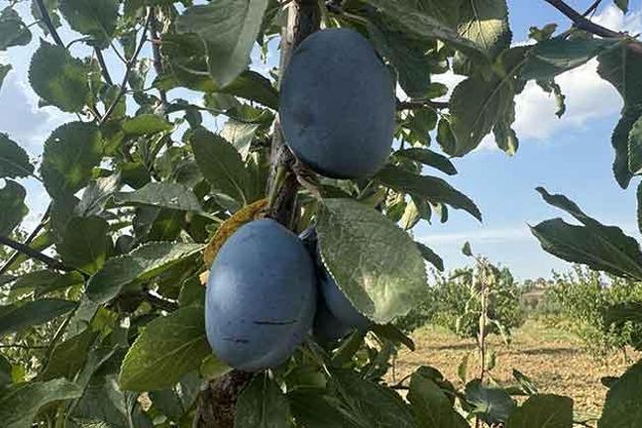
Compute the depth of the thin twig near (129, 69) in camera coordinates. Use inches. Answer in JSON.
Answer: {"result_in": 26.3}
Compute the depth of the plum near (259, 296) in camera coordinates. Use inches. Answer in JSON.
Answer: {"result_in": 15.6}
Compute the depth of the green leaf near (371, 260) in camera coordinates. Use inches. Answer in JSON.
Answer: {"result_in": 14.7}
